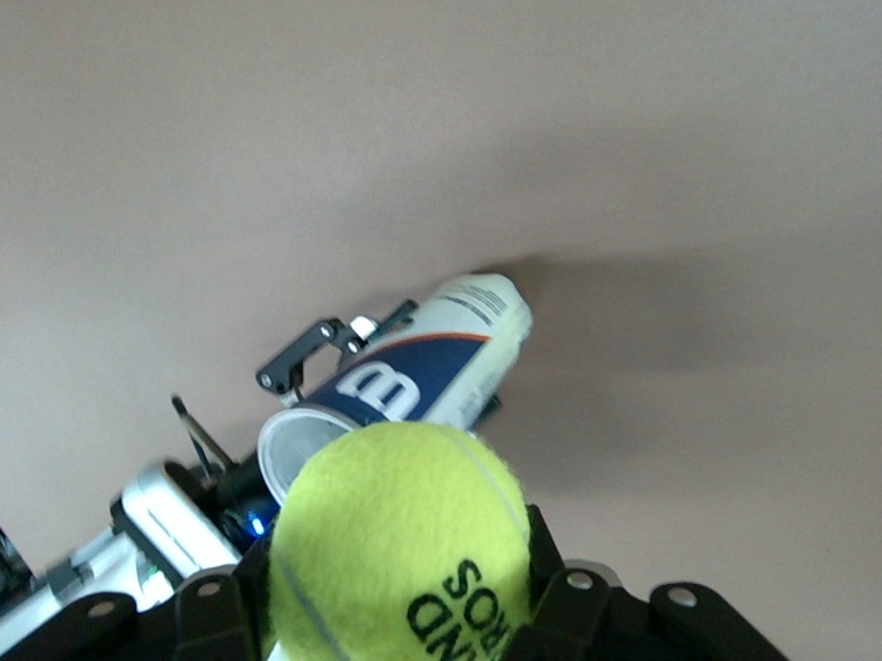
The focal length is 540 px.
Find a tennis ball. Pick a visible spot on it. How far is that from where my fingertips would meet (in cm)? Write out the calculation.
Where the fingertips would meet: at (409, 526), depth ≈ 16.4 cm
Tennis ball: at (400, 547), depth ≈ 11.1 cm
Ahead = object depth − fingertip depth = 11.1 − 16.4 = -5.3 cm
Right of the fingertips ≈ 0.2 cm
Down from the fingertips ≈ -1.5 cm
Total distance = √(ahead² + right² + down²) = √((-5.3)² + 0.2² + (-1.5)²) = 5.5 cm
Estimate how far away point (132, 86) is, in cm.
46.4
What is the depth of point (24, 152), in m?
0.568
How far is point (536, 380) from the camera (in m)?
0.413
